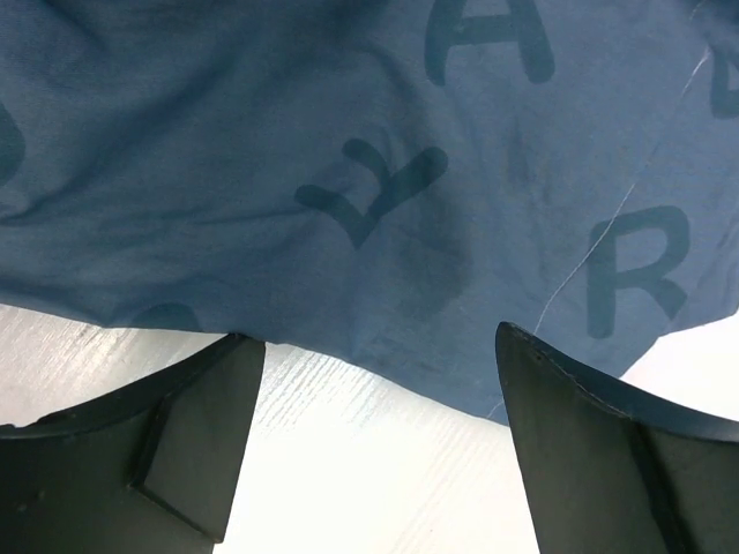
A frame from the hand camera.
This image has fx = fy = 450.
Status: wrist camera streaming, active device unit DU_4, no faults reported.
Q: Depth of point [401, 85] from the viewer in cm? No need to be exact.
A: 16 centimetres.
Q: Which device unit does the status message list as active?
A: Device unit DU_4
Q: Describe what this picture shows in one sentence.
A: A wrinkled blue cloth printed with darker letters lies on a pale surface, with two dark gripper fingers reaching in from the bottom of the view.
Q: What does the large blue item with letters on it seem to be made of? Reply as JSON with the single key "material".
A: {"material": "fabric"}
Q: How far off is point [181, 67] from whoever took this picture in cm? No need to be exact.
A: 13 centimetres.
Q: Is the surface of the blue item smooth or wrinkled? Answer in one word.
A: Wrinkled
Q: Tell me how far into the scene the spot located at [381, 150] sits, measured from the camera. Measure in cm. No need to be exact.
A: 16 centimetres.
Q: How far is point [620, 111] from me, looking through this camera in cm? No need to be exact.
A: 18 centimetres.
